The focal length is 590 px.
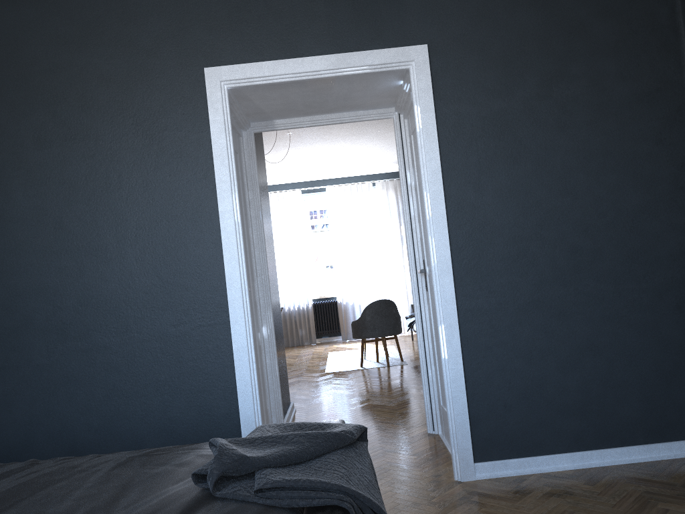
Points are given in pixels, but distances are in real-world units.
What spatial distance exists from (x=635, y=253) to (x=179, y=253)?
2387mm

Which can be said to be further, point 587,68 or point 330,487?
point 587,68

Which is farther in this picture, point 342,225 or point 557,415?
point 342,225

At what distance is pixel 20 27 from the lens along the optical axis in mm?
3132

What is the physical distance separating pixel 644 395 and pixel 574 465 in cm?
52

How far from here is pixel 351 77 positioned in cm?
335

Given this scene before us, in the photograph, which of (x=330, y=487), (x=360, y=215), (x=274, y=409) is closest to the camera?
(x=330, y=487)

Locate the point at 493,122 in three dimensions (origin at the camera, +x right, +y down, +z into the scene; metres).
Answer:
(0.79, -0.76, 3.12)

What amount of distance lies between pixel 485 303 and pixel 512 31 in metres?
1.44

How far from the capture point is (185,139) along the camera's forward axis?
3.12 metres

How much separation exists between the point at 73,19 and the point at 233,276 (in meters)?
1.61

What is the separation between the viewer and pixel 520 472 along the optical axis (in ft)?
10.0

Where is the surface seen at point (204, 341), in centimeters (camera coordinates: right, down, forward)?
(-72, 39, 310)

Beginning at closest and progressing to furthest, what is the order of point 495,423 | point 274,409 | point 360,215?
point 495,423 → point 274,409 → point 360,215

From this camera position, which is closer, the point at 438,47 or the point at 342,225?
the point at 438,47

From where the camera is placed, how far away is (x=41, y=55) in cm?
313

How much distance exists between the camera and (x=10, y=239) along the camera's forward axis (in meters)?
3.11

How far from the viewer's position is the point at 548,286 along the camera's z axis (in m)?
3.10

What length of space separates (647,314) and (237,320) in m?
2.14

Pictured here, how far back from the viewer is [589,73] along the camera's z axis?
313cm

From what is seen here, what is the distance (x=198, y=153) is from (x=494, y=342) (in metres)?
1.84

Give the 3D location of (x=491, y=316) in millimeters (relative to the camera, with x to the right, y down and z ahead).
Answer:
(778, 260, 3102)

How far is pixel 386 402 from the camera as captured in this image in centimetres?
513
